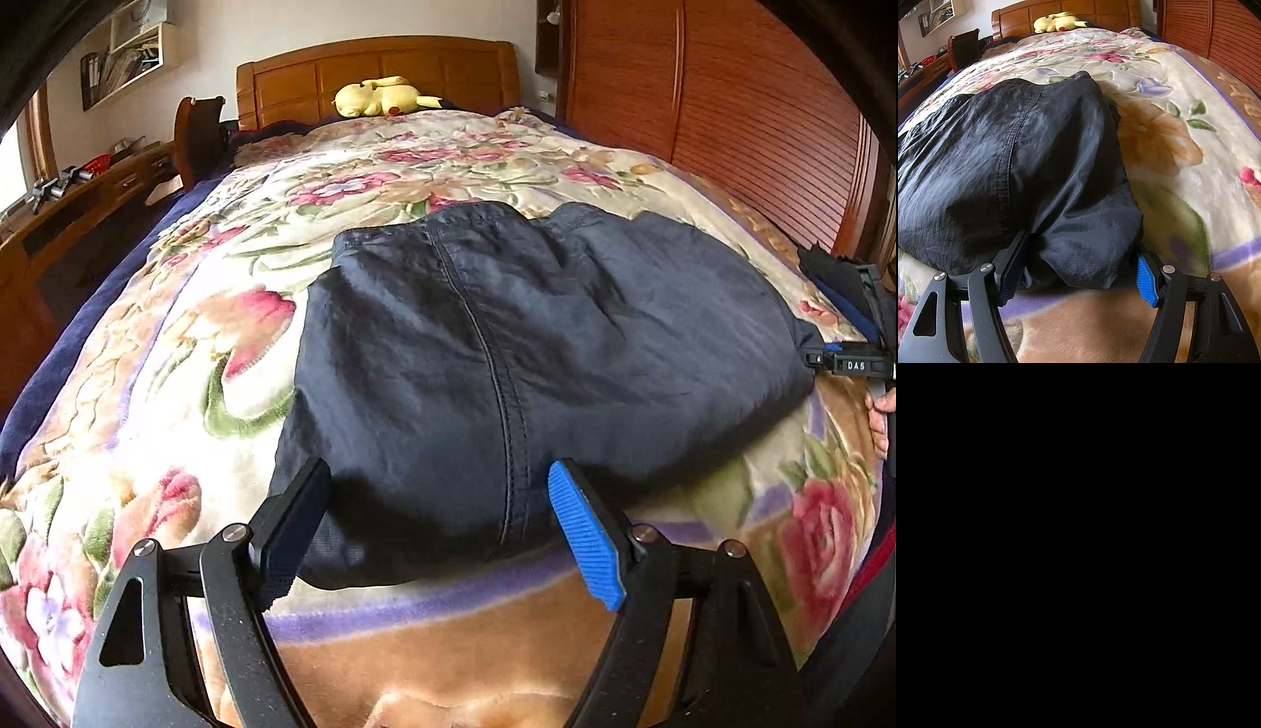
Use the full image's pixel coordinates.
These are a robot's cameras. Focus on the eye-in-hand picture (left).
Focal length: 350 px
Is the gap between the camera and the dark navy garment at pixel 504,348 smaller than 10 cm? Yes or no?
no
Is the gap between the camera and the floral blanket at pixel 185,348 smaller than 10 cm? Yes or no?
no
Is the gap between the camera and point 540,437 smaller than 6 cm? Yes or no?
no
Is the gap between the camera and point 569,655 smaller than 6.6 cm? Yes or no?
no
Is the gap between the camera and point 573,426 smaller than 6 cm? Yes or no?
no
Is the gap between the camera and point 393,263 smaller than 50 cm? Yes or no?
yes
